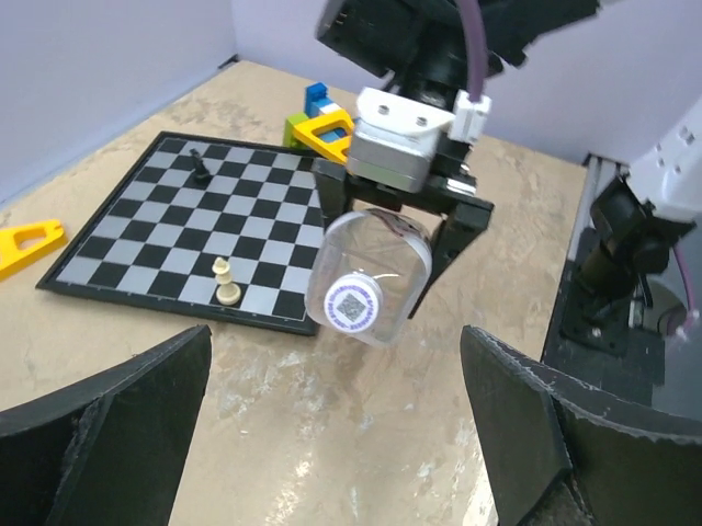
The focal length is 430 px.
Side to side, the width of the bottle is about 7.0 centimeters.
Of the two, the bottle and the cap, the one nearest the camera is the cap.
